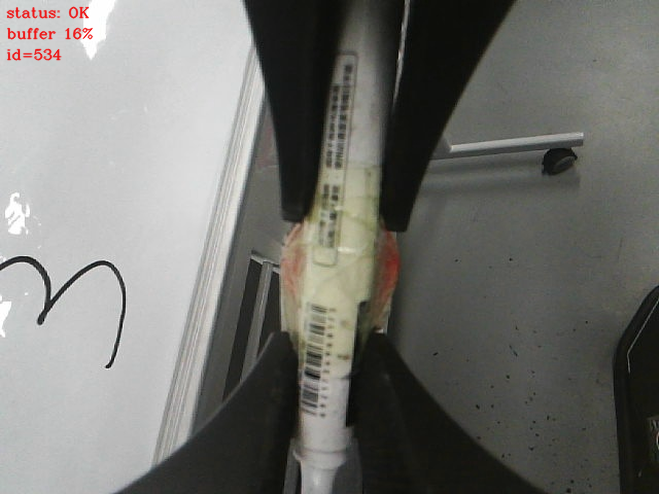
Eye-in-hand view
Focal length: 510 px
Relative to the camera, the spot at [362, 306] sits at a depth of 10.7 centimeters.
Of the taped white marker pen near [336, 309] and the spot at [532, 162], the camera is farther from the spot at [532, 162].
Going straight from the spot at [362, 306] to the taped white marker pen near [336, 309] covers 0.6 centimeters.
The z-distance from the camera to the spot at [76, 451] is 28.1 centimeters.
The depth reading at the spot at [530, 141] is 108.9 centimeters.
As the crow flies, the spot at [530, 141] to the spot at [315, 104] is 109.3 centimeters.
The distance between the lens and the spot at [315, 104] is 9.6 centimeters.
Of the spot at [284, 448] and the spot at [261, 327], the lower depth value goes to the spot at [284, 448].
